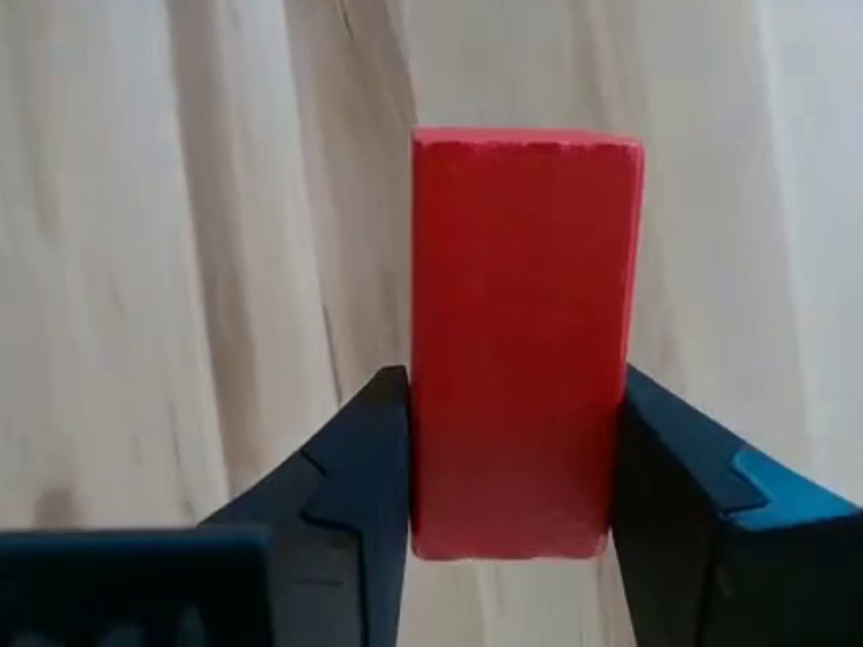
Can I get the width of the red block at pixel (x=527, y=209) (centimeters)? About 2.8 centimeters, judging by the image.
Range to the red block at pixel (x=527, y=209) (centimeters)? Depth: 8.2 centimeters.
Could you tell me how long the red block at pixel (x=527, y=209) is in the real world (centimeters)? That's around 6.0 centimeters.
